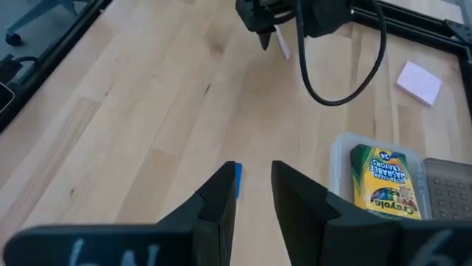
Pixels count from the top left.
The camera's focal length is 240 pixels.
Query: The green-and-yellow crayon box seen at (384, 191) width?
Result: about 0.080 m
